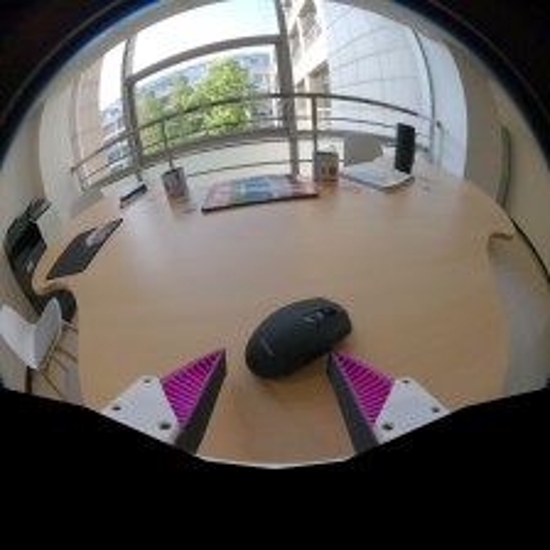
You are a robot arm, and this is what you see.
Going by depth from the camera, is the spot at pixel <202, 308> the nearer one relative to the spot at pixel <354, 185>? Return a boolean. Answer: true
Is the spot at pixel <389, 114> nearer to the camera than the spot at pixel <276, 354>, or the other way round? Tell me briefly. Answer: The spot at pixel <276, 354> is nearer.
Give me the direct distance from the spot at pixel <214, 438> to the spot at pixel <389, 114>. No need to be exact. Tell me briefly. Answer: That's roughly 236 centimetres.
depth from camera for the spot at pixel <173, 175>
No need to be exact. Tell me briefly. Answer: Roughly 52 centimetres from the viewpoint.
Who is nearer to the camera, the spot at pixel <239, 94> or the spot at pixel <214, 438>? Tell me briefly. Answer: Going with the spot at pixel <214, 438>.
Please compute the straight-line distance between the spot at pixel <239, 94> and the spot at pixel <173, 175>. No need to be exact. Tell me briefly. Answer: ~145 centimetres
